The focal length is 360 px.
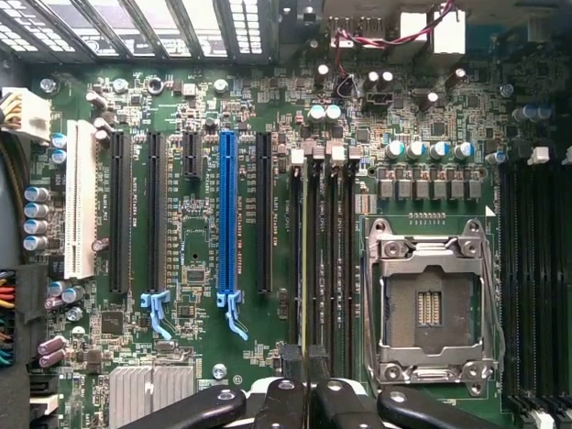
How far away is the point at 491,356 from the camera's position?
0.683 ft

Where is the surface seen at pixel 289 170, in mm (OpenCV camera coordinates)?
(2, -26, 213)

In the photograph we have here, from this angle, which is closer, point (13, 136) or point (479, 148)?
point (13, 136)

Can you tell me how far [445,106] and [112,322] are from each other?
0.769 feet

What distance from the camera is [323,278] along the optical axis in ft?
0.686

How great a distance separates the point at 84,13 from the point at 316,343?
0.204 m

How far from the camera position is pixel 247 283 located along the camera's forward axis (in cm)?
21.0

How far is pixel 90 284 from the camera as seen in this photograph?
20.7 cm

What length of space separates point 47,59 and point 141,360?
7.20 inches

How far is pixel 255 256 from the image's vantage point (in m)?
0.210

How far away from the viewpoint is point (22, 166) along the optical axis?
203 mm

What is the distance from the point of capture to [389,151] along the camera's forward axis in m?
0.210

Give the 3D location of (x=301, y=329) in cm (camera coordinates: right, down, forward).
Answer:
(0.9, 6.5, 20.4)

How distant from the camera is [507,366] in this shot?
0.686 ft

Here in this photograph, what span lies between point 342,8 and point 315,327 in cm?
17.6

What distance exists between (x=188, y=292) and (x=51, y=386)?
0.092 meters

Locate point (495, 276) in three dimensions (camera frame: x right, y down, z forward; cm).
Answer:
(12.5, 3.7, 21.4)

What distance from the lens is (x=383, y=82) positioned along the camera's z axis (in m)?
0.206

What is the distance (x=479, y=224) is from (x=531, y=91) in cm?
8.9
